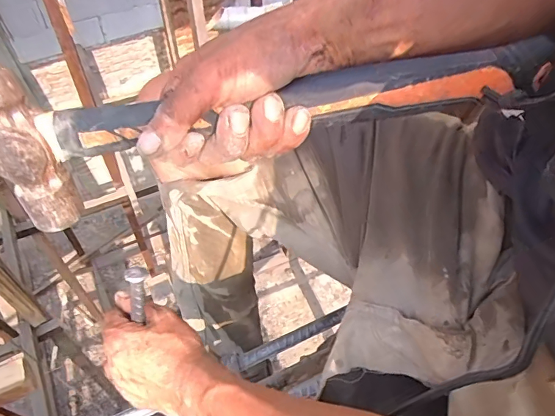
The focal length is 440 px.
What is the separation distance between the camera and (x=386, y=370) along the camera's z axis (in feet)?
1.053

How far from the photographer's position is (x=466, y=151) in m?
0.402

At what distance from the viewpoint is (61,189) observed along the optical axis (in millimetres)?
299

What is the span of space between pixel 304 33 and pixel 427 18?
0.091 m

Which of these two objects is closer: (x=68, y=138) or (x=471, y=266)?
(x=68, y=138)

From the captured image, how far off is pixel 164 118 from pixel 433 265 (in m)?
0.220

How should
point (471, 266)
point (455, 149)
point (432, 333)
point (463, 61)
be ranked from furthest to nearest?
point (455, 149), point (471, 266), point (432, 333), point (463, 61)

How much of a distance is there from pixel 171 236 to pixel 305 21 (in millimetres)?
360

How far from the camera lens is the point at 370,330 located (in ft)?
1.075

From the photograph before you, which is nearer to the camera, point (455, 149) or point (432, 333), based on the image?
point (432, 333)

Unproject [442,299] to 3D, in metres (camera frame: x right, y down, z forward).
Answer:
(0.116, 0.065, 0.315)

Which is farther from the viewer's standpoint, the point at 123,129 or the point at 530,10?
the point at 530,10

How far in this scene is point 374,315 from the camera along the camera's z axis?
0.334 m

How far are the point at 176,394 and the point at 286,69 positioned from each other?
0.264 metres

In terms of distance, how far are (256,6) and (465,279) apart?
2250mm

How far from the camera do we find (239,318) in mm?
588

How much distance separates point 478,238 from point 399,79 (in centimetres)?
14.6

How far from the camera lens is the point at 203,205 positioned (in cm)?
51.3

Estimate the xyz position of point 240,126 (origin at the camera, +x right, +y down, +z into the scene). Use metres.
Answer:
(-0.023, -0.050, 0.266)

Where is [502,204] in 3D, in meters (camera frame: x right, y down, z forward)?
(0.172, -0.003, 0.344)

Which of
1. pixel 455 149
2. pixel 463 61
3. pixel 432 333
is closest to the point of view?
pixel 463 61

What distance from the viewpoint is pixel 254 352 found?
1.435ft

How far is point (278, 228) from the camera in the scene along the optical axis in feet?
1.464
